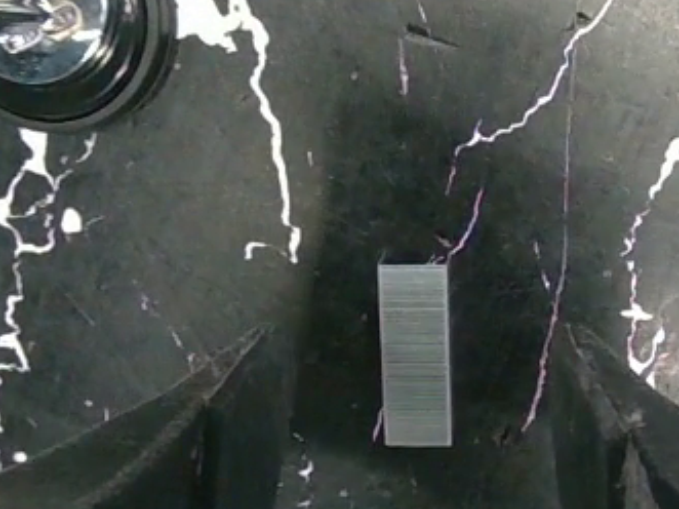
Estimate how far from the lens the point at (183, 308) is. I need it in centimeters. A rough figure will do. Say it as you would aloud.
Answer: Eighteen centimetres.
Say how far the point at (515, 315) is from the point at (183, 308). I need it in centimeters. A rough figure will do. Say it as you would aloud.
Answer: Six centimetres.
Can you estimate how far the point at (179, 33) is from the point at (314, 255) (centimeters)? A rough figure will do. Say it as you would aloud.
Answer: Five centimetres.
For the log: distance between the point at (302, 345) and the point at (474, 91) (centimeters)? A rough figure will do. Say it as you would aloud.
Answer: Six centimetres.
Let me know the depth of the point at (302, 345). I need it in centimeters. A rough figure will do. Say it as you would aloud.
Answer: Eighteen centimetres.
What's the camera's distance to the point at (378, 7) (centimeters)? A rough figure will do. Say it as you would aloud.
Answer: Sixteen centimetres.
What depth would a depth sensor at the camera report for the point at (515, 315) (centimeters)? A rough figure will do. Say it as you would aloud.
Answer: Seventeen centimetres.
